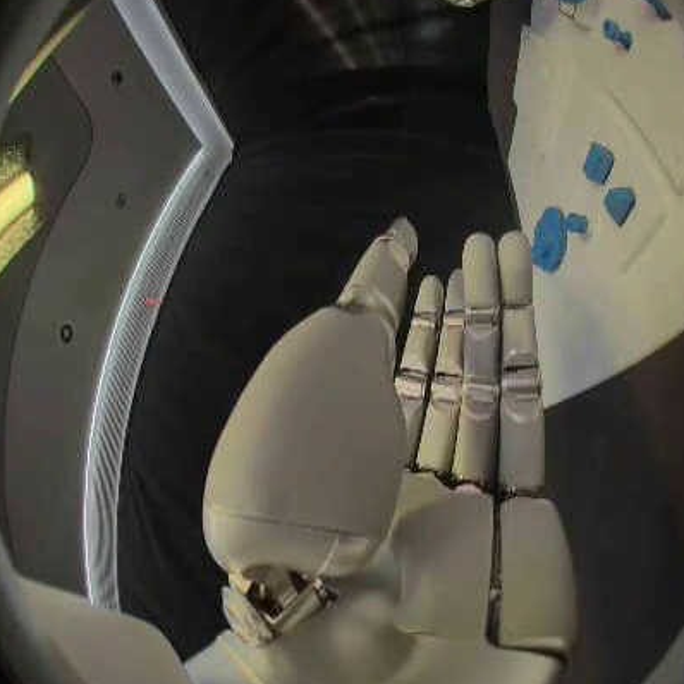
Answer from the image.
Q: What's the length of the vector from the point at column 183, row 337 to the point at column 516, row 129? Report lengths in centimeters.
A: 147.3 centimeters
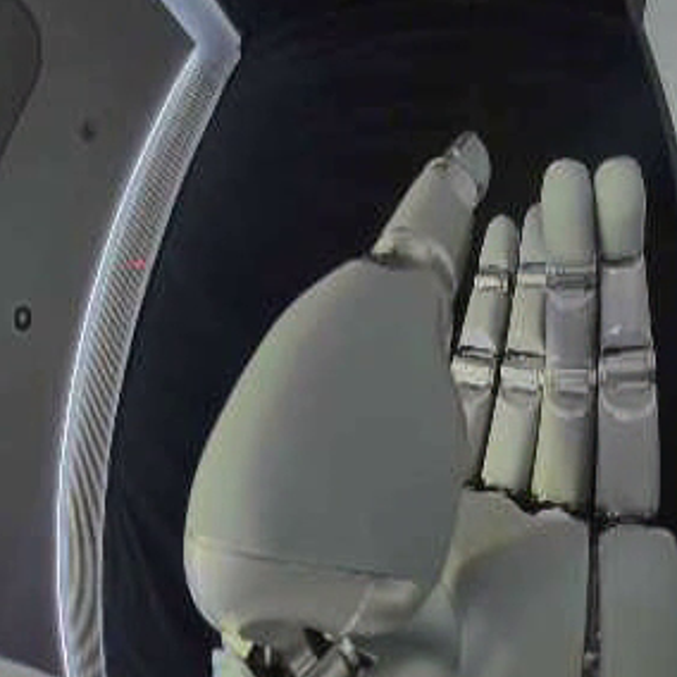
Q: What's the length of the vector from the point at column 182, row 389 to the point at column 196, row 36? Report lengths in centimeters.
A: 156.6 centimeters
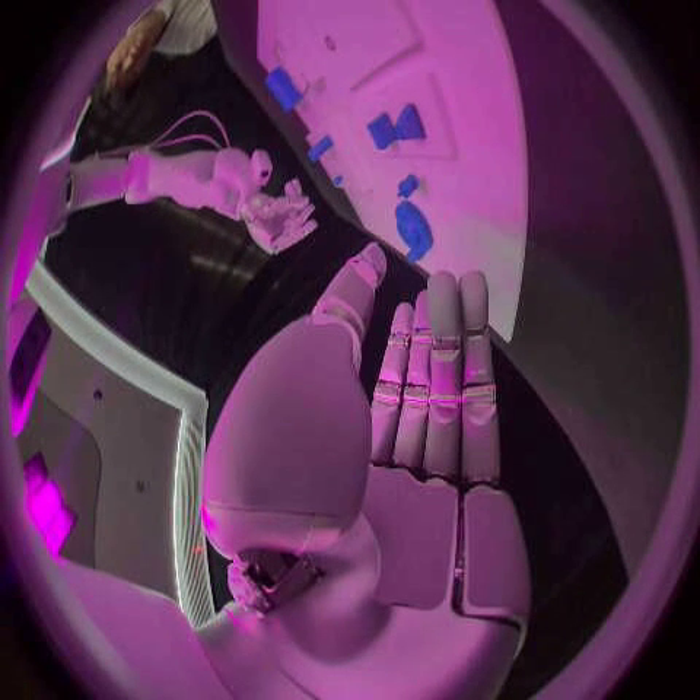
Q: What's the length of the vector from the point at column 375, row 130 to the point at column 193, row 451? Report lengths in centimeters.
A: 204.6 centimeters
